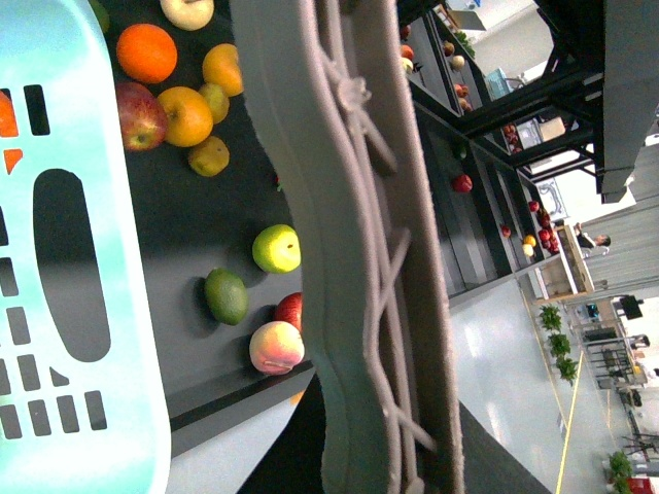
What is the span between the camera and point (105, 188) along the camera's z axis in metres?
0.21

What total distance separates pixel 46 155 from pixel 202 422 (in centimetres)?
35.6

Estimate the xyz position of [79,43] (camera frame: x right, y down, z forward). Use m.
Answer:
(-0.126, -0.105, 0.205)

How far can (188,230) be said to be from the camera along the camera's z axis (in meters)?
0.57

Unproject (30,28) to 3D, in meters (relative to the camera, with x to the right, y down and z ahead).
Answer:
(-0.147, -0.110, 0.201)

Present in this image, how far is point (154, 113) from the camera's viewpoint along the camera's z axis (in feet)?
1.67

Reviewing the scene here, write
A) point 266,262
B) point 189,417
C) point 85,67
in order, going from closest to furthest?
point 85,67 → point 189,417 → point 266,262

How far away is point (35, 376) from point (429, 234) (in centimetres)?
25.9

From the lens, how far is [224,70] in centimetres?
65.2

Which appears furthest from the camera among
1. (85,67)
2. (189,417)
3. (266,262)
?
(266,262)

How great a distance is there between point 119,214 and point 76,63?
0.08 meters

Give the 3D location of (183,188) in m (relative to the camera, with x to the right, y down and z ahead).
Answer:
(-0.206, -0.088, 0.581)

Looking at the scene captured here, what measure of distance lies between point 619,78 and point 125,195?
824 millimetres

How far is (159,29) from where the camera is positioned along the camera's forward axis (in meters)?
0.56

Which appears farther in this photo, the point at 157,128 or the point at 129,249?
the point at 157,128

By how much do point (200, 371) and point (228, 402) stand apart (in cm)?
5.3

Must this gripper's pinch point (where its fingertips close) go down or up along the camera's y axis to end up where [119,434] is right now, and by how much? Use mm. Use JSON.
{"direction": "down", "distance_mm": 77}

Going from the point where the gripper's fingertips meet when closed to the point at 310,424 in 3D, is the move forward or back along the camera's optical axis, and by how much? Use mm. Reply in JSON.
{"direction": "back", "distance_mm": 32}

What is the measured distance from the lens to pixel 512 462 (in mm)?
61

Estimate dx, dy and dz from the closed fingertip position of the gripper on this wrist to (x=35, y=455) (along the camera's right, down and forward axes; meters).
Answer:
(-0.169, 0.090, 0.121)

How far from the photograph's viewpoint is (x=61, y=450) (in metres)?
0.22

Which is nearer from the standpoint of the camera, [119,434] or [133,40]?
[119,434]

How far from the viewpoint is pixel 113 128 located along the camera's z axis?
210mm

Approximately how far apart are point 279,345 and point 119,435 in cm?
34.4

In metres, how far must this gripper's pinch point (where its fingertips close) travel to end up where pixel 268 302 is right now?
0.56

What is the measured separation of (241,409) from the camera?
0.52 meters

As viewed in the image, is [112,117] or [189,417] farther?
[189,417]
